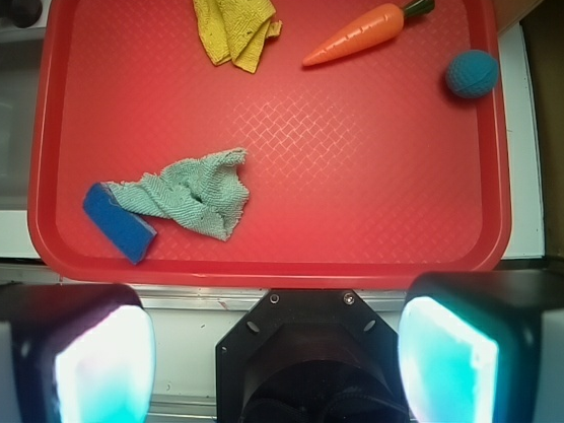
Q1. With the gripper fingers opening to 87 mm, is the blue ball narrow enough to fit between them? True or false?
A1. True.

Q2. Express, in the camera's frame, the shift needed to bring the blue ball near column 472, row 75 to the location of the red tray near column 374, row 173: left/right, up/down, forward/back. A rough figure will do.
A2. 77 mm left / 81 mm down / 18 mm forward.

